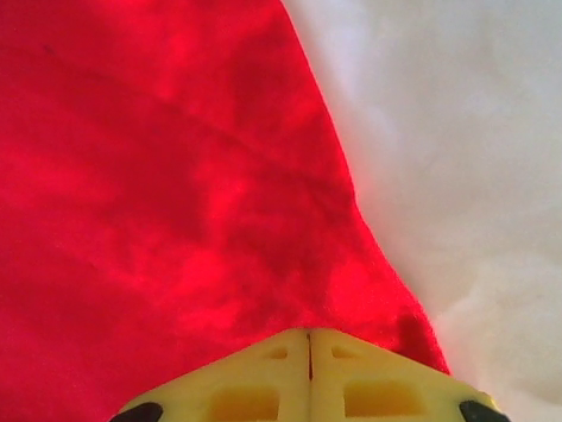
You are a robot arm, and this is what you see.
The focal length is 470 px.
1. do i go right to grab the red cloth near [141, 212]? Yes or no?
no
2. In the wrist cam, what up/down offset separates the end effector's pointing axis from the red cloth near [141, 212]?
1.2 cm up
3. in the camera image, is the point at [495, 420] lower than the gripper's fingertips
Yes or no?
yes
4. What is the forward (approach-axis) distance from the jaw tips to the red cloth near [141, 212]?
approximately 3.6 cm
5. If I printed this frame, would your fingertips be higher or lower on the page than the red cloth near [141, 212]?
lower
